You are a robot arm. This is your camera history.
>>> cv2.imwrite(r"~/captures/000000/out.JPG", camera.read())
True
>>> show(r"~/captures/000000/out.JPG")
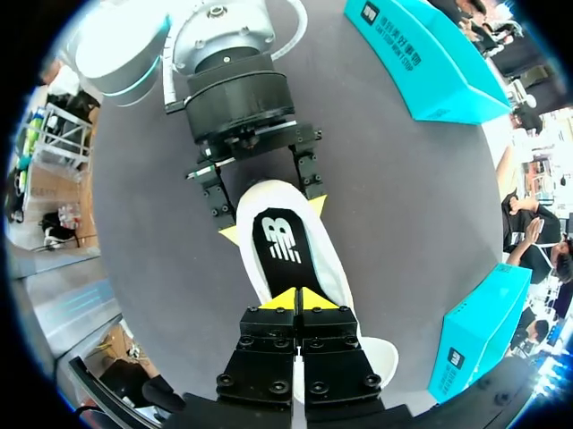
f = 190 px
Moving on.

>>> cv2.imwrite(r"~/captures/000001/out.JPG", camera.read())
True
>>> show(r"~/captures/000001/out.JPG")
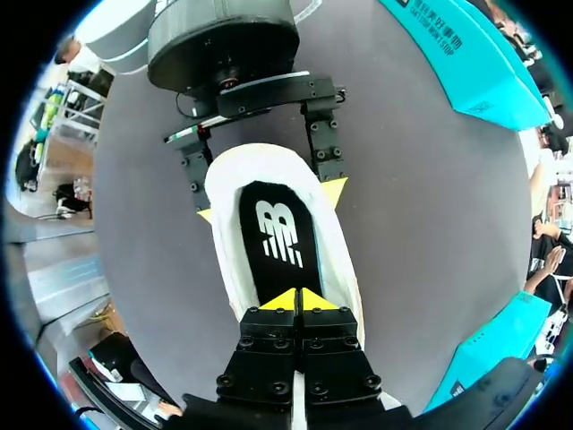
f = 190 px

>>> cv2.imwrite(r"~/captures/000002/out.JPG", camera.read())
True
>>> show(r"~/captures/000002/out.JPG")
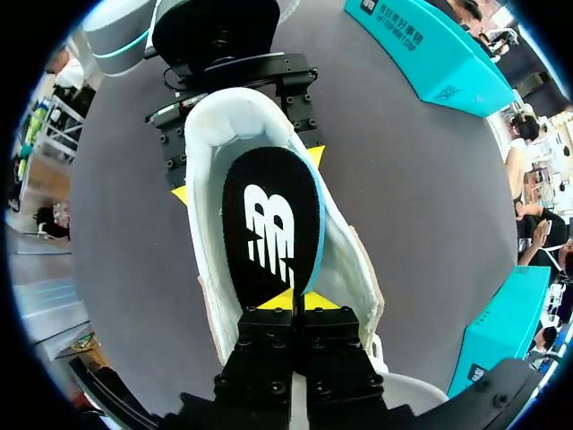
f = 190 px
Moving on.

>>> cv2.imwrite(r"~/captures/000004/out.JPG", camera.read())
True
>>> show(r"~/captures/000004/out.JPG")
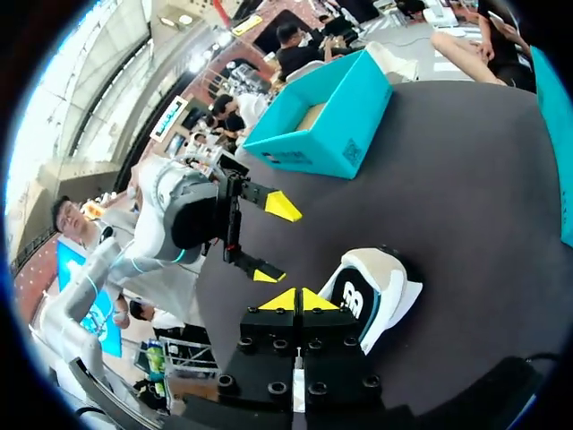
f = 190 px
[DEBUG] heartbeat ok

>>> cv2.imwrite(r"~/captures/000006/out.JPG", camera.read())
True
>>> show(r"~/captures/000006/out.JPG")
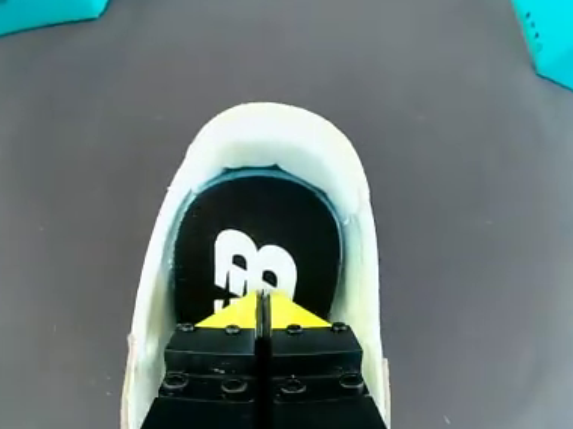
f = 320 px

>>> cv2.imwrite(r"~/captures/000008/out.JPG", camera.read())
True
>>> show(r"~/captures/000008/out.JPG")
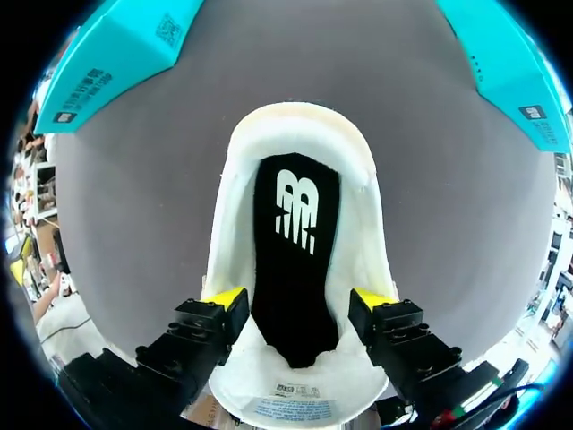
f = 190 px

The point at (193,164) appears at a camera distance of 6 inches.
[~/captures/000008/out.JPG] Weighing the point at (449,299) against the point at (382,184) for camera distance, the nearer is the point at (382,184).
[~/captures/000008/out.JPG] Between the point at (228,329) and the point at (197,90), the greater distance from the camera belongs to the point at (197,90).
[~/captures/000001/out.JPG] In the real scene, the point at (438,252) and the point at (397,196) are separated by 4 inches, point to point.
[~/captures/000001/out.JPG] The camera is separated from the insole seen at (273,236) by 6 inches.
